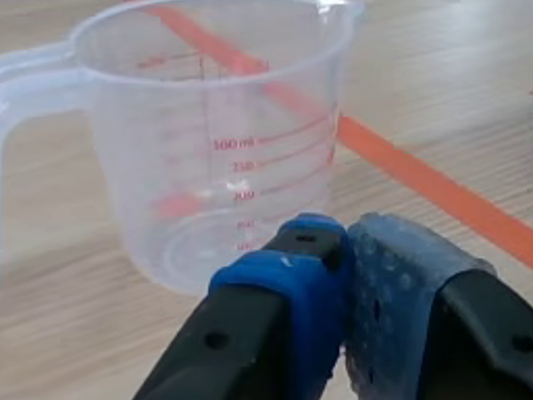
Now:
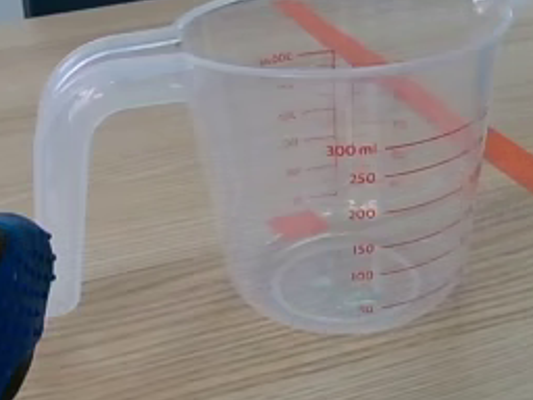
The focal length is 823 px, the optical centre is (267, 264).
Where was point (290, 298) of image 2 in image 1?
[184, 270]
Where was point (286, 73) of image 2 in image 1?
[176, 84]
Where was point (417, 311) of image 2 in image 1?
hidden
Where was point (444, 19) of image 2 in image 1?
[295, 26]
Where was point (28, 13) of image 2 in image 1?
out of view
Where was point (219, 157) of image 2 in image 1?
[118, 154]
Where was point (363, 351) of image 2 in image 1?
hidden
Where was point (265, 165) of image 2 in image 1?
[160, 159]
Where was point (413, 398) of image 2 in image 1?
hidden
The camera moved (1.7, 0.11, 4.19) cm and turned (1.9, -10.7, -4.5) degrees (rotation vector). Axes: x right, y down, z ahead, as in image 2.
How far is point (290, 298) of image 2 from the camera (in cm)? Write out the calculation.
Same point in image 1: (184, 270)
Lens distortion: small
Without the rotation = (184, 270) rotated by (-1.9, 10.7, 4.5) degrees = (337, 297)
Parallax in x = 337 - 290 = 47 px
Pixels from centre = 337 - 267 = 70 px
Depth = (focal length * move right - pixels from centre * move ahead) / parallax = (823 * 1.7 - 70 * 4.19) / 47 = (1399.1 - 293.3) / 47 = 1105.8 / 47 = 23.5 cm
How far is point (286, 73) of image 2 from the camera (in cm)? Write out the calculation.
Same point in image 1: (176, 84)
Lens distortion: small
Without the rotation = (176, 84) rotated by (-1.9, 10.7, 4.5) degrees = (343, 112)
Parallax in x = 343 - 286 = 57 px
Pixels from centre = 343 - 267 = 76 px
Depth = (focal length * move right - pixels from centre * move ahead) / parallax = (823 * 1.7 - 76 * 4.19) / 57 = (1399.1 - 318.44) / 57 = 1080.66 / 57 = 19.0 cm
